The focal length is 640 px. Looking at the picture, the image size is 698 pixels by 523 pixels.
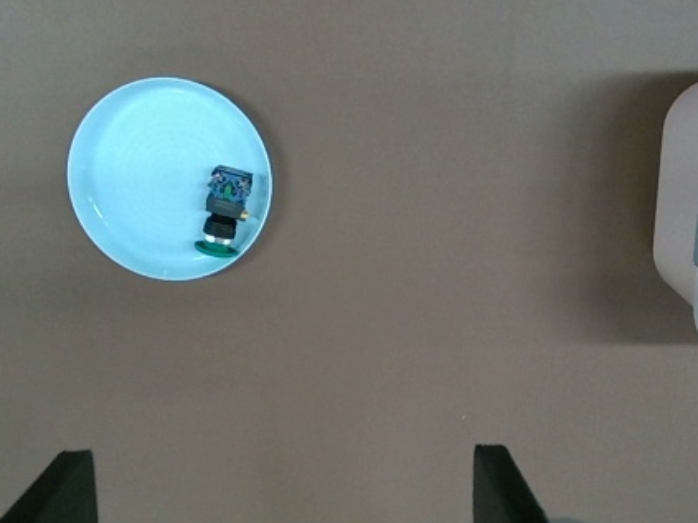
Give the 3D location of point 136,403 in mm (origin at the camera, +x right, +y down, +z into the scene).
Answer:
(-214, 142, 645)

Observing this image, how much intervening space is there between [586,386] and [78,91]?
21.87 inches

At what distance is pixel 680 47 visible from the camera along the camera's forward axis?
548 mm

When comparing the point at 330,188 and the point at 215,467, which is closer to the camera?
the point at 330,188

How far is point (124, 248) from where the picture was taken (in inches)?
23.32

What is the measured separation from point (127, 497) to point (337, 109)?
1.496ft

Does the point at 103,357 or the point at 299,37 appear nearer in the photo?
the point at 299,37

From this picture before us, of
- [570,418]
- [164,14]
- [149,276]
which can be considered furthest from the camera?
[570,418]

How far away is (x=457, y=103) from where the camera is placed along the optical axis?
0.561 m

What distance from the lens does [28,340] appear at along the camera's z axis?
2.055 ft

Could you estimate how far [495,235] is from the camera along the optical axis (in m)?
0.596

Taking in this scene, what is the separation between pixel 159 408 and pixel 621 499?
18.87 inches

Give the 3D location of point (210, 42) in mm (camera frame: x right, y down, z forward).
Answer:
(-122, -192, 545)

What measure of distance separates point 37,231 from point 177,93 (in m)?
0.192

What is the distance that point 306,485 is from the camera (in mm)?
672

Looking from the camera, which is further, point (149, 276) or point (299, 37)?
point (149, 276)

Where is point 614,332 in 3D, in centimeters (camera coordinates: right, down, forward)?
(25.4, 6.7, 62.4)

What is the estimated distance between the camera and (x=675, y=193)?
526 mm

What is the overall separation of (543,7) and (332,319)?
1.111 ft

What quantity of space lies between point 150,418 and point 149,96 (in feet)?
1.050

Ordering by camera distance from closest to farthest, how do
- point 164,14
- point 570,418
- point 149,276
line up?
1. point 164,14
2. point 149,276
3. point 570,418

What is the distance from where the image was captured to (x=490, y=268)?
1.986ft

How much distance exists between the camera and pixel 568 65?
552mm
